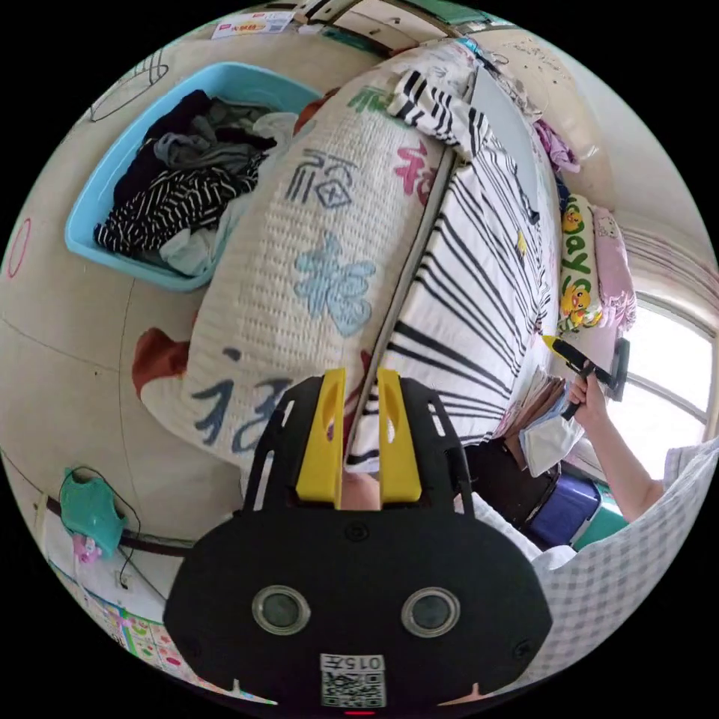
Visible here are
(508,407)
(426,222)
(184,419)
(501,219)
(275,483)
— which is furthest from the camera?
(508,407)

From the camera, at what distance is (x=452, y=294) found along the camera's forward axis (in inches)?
9.62

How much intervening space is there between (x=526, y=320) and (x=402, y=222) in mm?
557

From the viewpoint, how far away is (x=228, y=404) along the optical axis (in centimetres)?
15.2

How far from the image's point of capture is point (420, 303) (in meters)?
0.211

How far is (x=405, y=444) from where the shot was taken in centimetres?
7.8

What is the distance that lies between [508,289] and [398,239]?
31.8 centimetres

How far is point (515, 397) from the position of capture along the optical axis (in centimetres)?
71.4

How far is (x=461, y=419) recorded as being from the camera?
375 millimetres

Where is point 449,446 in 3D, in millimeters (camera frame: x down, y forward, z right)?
(31, 75, 34)

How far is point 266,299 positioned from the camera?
14.8cm

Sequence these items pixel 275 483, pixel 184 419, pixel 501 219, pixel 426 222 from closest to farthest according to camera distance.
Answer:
pixel 275 483, pixel 184 419, pixel 426 222, pixel 501 219

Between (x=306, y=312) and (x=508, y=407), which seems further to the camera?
(x=508, y=407)

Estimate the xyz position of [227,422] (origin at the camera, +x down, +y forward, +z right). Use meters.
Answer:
(0.047, 0.154, -0.116)

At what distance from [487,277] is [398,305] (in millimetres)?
206

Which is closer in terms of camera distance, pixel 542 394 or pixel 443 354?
pixel 443 354

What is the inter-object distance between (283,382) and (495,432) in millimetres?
856

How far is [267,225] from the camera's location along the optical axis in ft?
0.456

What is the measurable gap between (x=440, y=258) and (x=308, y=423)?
0.225 meters

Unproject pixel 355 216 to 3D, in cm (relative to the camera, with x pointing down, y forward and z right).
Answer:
(-13.9, 16.4, -0.7)

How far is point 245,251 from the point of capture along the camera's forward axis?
0.460 feet

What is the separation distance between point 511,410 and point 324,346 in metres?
0.873
